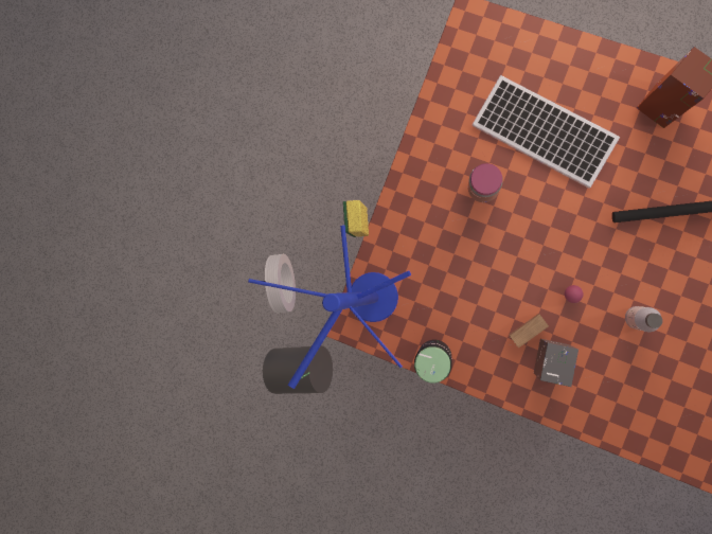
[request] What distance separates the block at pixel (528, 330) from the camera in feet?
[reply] 4.0
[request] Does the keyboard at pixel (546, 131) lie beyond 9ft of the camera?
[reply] no
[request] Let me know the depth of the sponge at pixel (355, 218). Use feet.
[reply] 3.3
